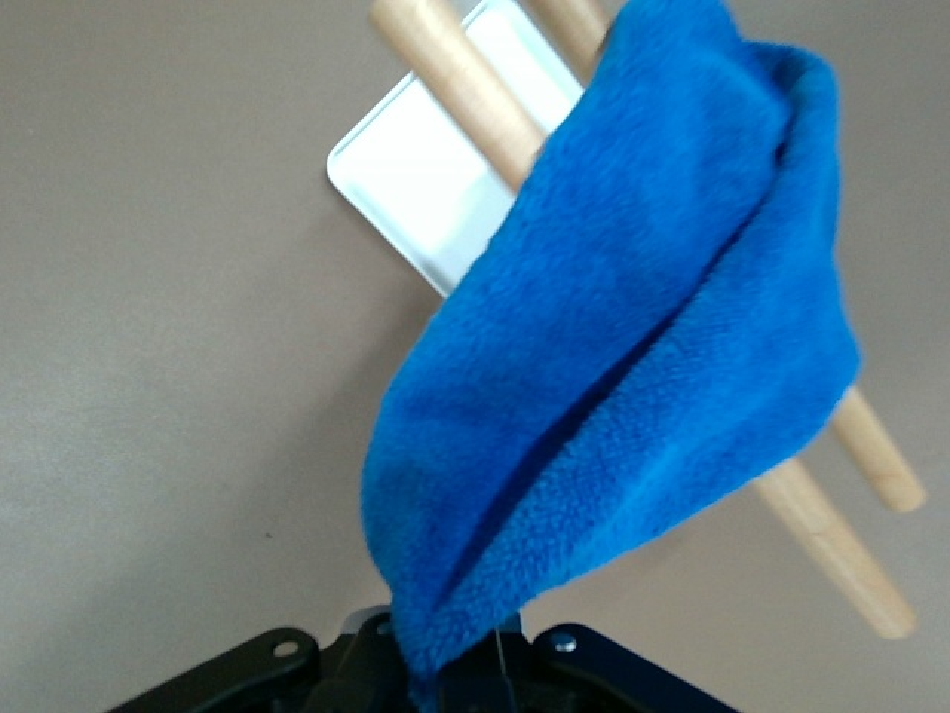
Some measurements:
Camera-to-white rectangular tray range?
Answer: 24.6 centimeters
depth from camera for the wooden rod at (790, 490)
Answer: 16.3 centimeters
